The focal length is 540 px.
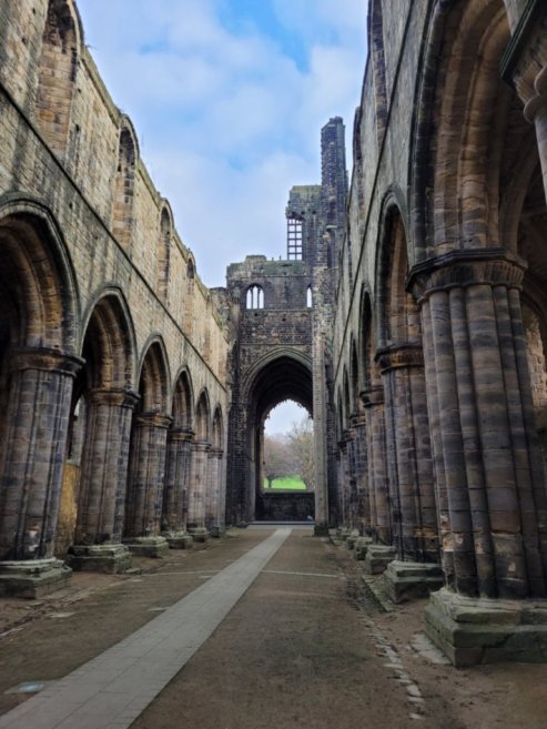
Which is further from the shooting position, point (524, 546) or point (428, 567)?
point (428, 567)

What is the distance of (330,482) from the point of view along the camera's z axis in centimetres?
2877

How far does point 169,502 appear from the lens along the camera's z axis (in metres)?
17.0

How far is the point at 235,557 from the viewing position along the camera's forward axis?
44.2 ft

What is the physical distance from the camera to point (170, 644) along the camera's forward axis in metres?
5.19

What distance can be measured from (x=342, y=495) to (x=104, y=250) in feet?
50.8

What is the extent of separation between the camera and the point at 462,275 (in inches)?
218

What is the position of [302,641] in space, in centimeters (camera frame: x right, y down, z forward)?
(29, 278, 538)

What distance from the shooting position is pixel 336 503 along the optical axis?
2798 centimetres

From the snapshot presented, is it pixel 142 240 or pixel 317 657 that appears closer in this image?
pixel 317 657

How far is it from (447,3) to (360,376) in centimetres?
830

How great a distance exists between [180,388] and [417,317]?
36.5 ft

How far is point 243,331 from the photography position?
31.9m

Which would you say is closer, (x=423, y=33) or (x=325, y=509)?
(x=423, y=33)

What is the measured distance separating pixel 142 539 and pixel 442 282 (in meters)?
11.1

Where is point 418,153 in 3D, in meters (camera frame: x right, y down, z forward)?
(1.63, -2.36, 6.00)

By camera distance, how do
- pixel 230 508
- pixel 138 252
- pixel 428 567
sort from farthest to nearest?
pixel 230 508 > pixel 138 252 > pixel 428 567

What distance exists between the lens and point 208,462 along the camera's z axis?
23344 millimetres

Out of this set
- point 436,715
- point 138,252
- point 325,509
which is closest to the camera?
point 436,715

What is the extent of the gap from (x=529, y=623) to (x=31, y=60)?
9.44 metres

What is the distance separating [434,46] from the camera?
5.29m

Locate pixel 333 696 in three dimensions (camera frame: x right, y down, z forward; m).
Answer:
(0.43, 2.40, 3.87)

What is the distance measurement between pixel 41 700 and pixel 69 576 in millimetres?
5267
